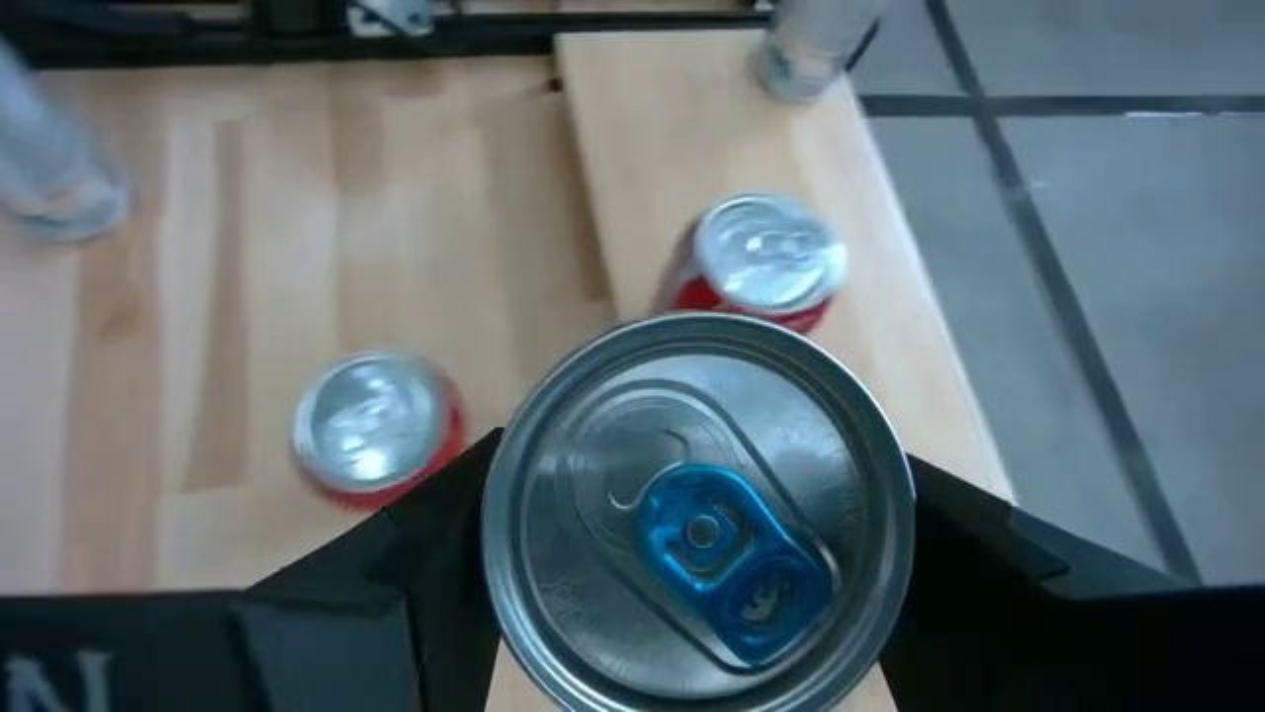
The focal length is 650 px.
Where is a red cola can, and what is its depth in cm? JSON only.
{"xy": [380, 416], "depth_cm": 24.2}
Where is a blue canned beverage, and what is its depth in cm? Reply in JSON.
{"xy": [700, 493], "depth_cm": 7.6}
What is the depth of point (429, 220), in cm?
40.9
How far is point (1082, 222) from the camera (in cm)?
164.8
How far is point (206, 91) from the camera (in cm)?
41.4
